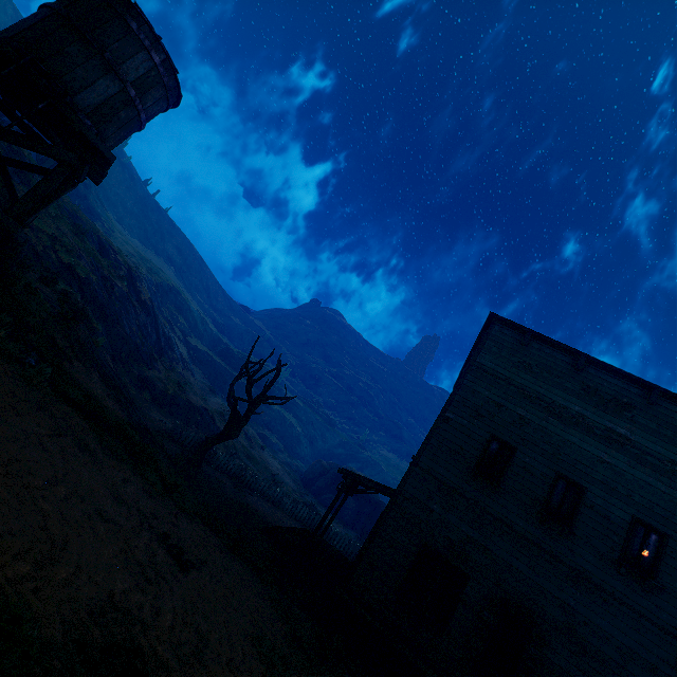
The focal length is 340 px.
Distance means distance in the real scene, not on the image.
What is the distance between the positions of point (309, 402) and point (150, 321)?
170ft

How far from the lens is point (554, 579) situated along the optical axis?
8906 millimetres

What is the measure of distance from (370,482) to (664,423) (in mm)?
9632

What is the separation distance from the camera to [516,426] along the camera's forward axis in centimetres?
1073

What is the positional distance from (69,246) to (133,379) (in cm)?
819

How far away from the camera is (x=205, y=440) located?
15.0 meters

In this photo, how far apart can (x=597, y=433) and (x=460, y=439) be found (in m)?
4.04

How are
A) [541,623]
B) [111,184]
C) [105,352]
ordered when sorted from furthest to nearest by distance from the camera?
[111,184], [105,352], [541,623]

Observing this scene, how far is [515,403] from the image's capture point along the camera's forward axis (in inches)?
435

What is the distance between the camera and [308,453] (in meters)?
61.6

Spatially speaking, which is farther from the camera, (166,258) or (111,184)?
(166,258)

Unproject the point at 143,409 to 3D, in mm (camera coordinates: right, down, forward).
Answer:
(-10856, 3972, 18828)

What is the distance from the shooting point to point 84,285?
18.2m

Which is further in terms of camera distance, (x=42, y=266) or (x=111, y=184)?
(x=111, y=184)

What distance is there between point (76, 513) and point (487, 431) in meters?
10.4

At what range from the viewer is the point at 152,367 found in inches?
941

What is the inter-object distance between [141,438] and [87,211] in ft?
161

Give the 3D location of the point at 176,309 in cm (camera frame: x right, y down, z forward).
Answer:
(-2454, -440, 5116)

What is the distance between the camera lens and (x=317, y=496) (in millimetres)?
37938

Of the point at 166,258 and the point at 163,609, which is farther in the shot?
the point at 166,258

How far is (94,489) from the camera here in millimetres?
4922

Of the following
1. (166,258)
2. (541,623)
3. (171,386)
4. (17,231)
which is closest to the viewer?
(17,231)

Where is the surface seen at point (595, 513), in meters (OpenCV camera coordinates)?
(7.15, 4.88, 9.44)
